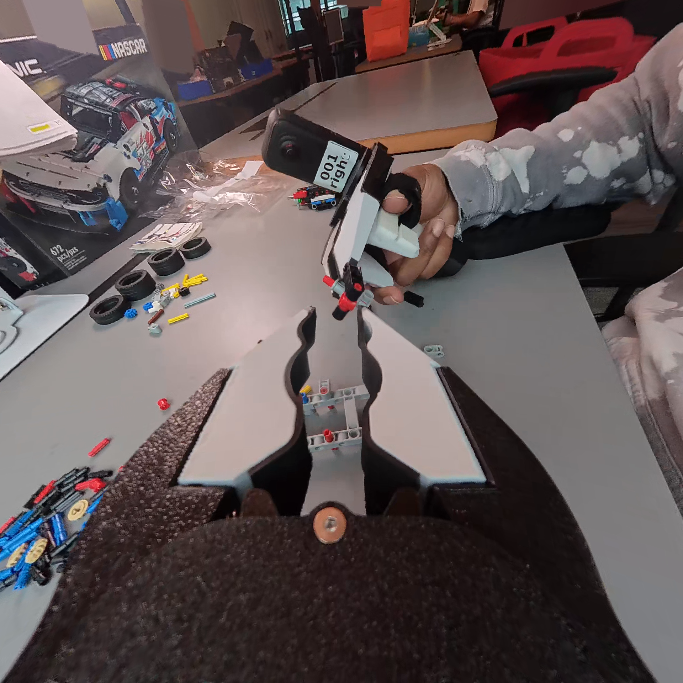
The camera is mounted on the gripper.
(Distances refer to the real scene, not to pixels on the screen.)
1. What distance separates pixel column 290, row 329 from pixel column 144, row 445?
6.1 centimeters
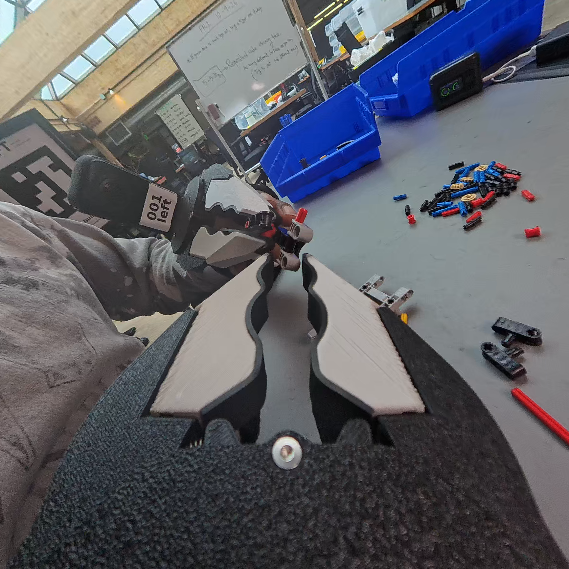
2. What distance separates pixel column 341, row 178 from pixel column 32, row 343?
49.6 centimeters
